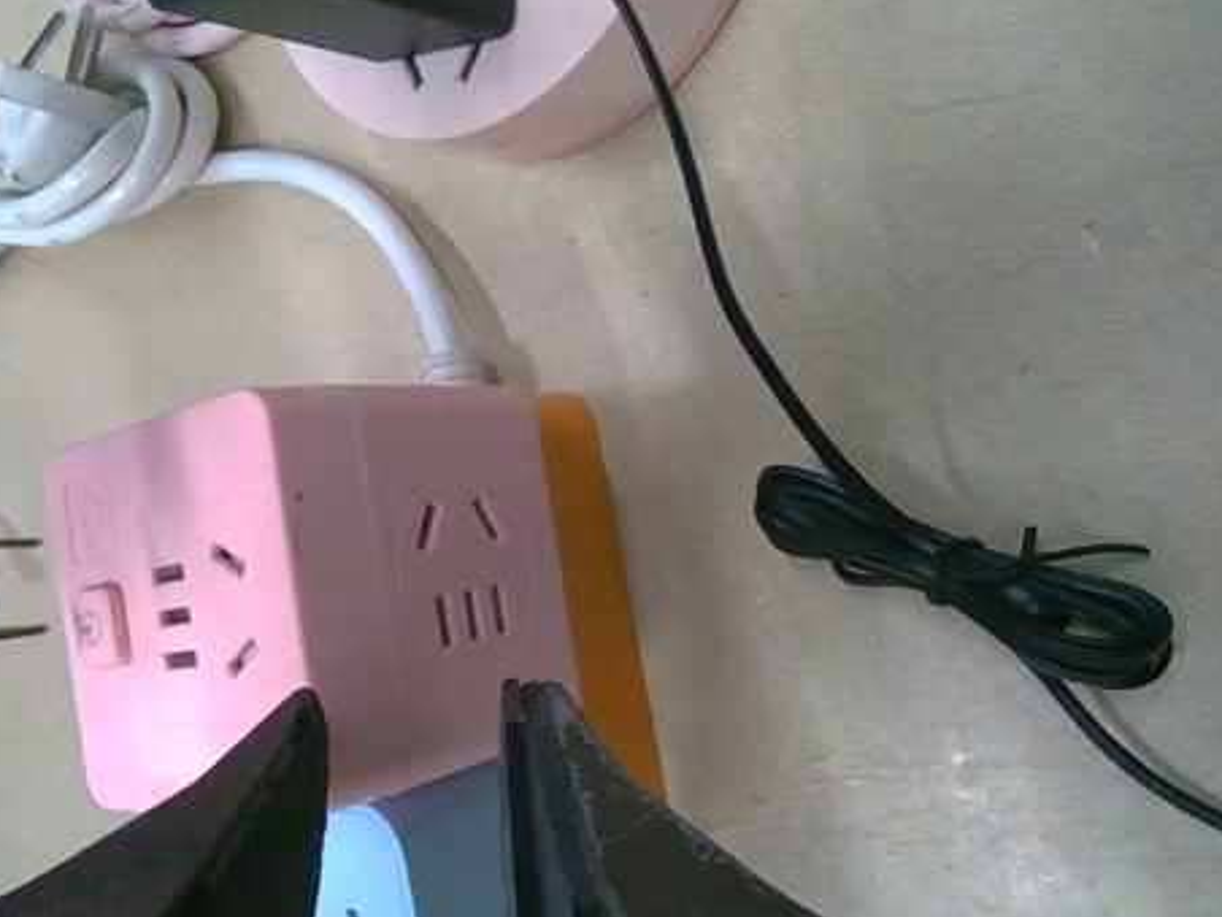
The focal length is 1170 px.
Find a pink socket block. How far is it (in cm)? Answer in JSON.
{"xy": [296, 531], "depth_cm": 15.6}
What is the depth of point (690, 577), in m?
0.22
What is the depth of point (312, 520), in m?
0.16
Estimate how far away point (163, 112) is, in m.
0.27
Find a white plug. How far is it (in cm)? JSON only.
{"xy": [58, 112], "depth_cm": 27.0}
